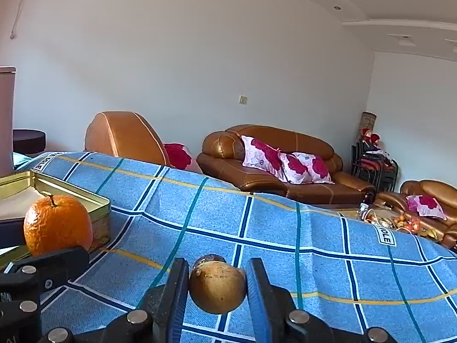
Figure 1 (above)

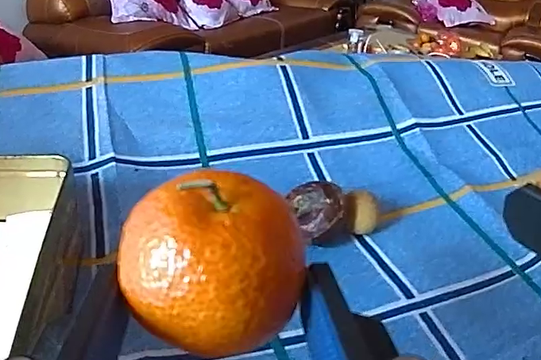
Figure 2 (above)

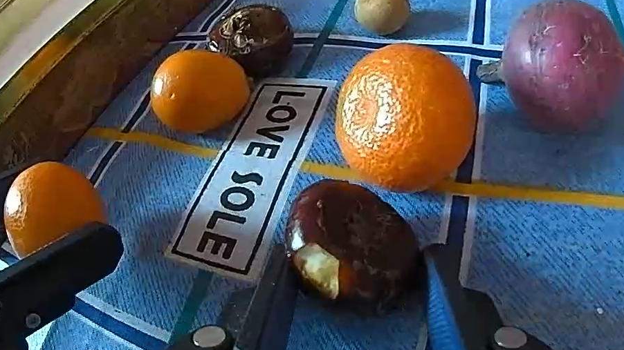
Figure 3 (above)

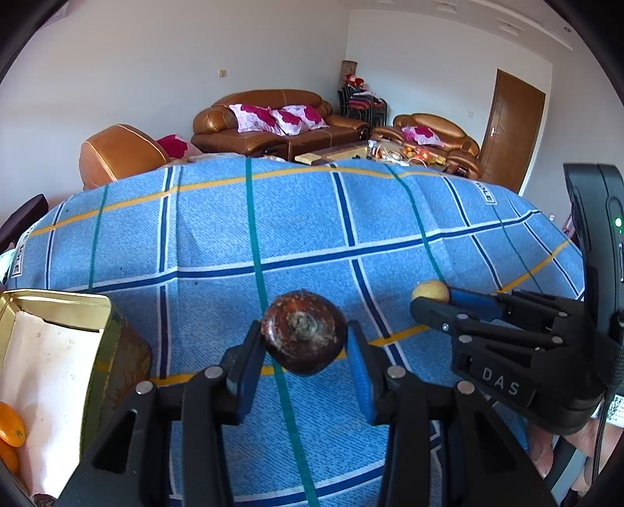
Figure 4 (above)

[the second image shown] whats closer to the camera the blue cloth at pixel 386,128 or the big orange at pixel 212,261 The big orange.
